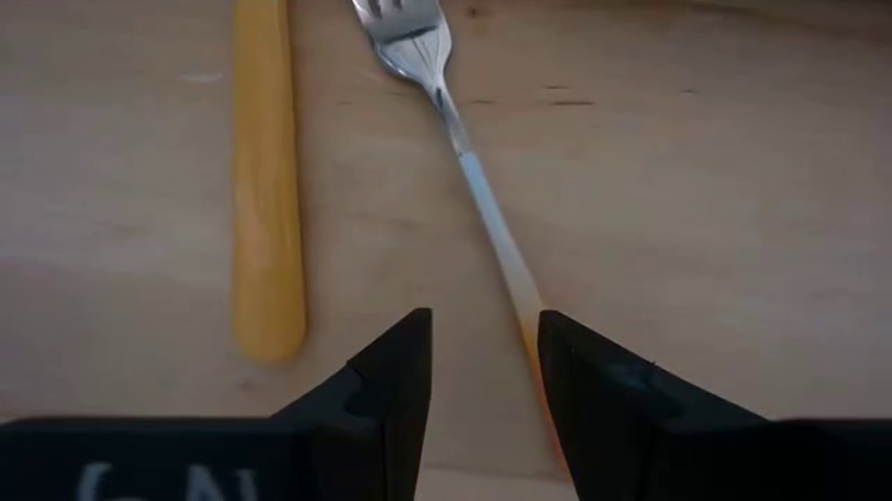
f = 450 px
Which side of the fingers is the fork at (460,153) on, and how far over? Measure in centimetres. Centering the tool tip on the fork at (460,153) calls for a sideways translation of 0.7 cm left.
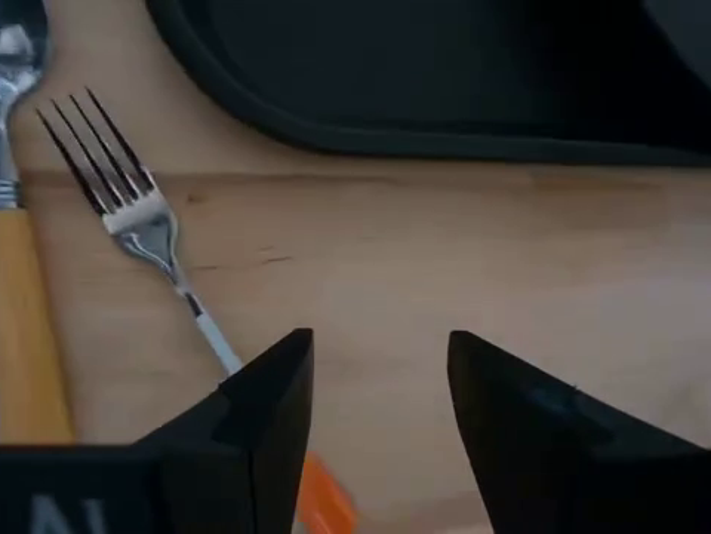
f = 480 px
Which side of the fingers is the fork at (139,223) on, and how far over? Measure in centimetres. Centering the tool tip on the fork at (139,223) calls for a sideways translation of 7.6 cm left.
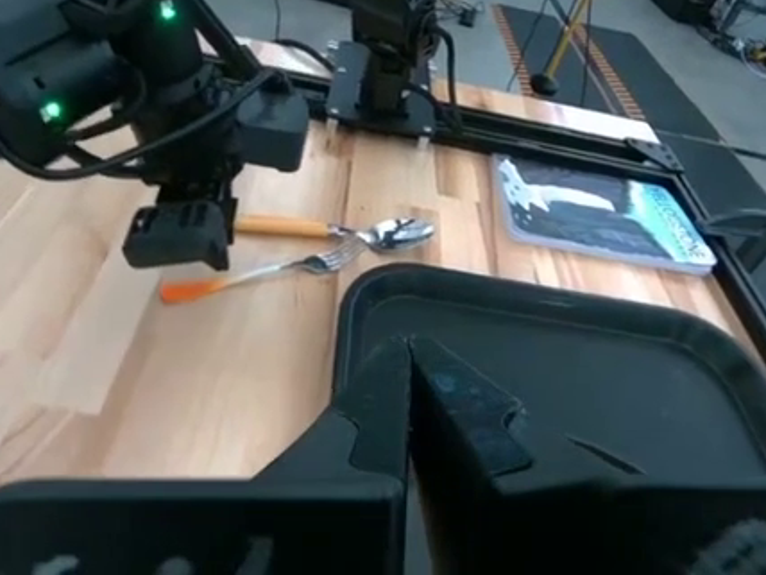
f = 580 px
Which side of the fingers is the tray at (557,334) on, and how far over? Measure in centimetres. Centering the tool tip on the tray at (557,334) calls for a sideways translation of 16.6 cm right.
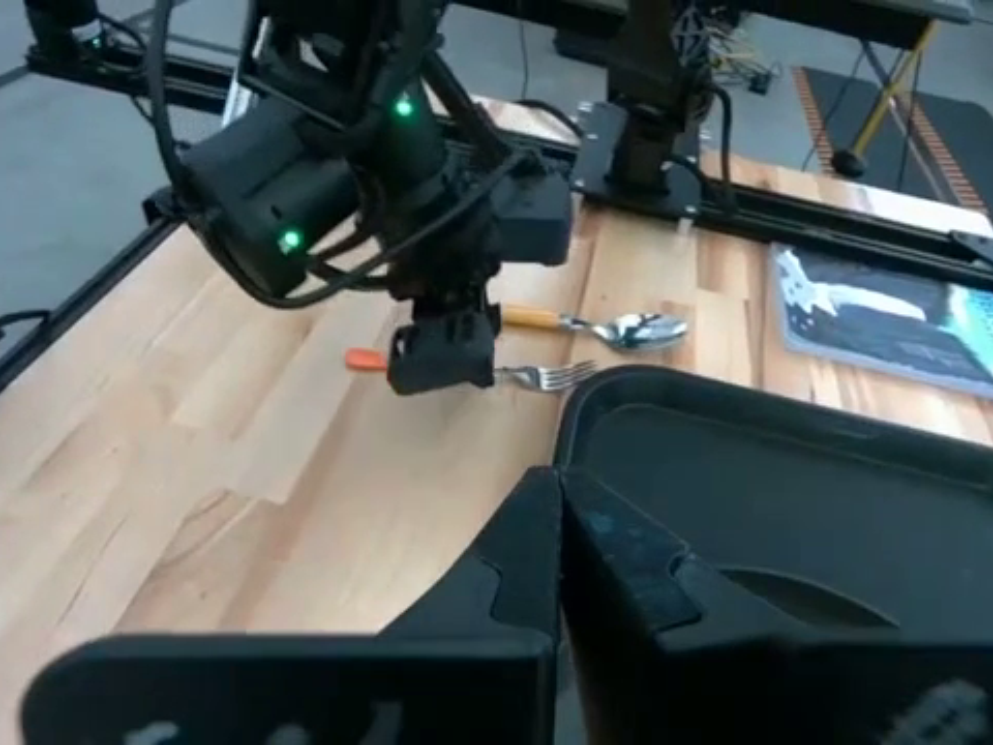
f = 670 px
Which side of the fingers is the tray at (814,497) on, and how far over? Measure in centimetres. Centering the tool tip on the tray at (814,497) calls for a sideways translation of 20.1 cm right.
